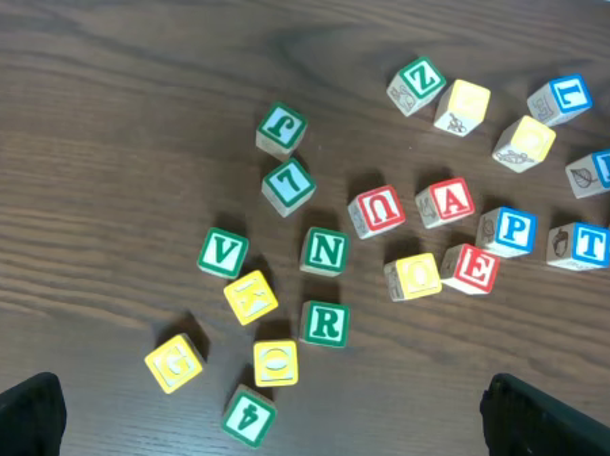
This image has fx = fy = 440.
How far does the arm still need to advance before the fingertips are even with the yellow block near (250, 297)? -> 195 millimetres
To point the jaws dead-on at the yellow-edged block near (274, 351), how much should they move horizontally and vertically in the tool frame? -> right: 3 millimetres, down: 132 millimetres
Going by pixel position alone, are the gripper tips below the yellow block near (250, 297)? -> yes
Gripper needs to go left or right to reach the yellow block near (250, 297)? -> left
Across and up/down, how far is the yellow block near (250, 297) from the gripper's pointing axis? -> left: 14 millimetres, down: 100 millimetres
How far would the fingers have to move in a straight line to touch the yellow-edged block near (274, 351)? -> 218 millimetres
